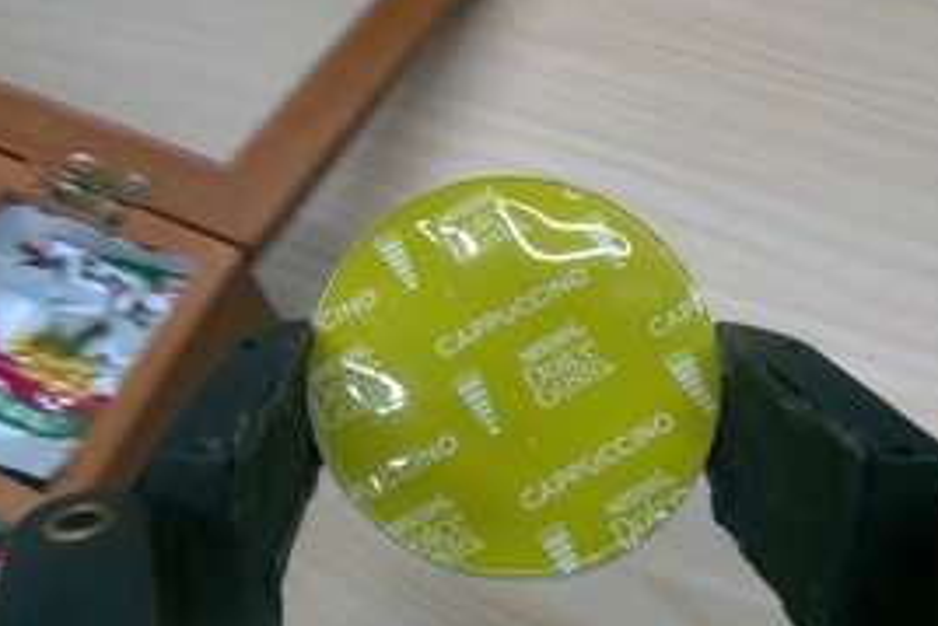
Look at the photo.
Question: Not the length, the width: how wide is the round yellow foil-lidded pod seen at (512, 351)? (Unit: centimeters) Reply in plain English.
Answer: The round yellow foil-lidded pod seen at (512, 351) has a width of 4.6 centimeters.

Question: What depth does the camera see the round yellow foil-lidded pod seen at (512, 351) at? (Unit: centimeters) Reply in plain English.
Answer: In this image, the depth of the round yellow foil-lidded pod seen at (512, 351) is roughly 8.3 centimeters.

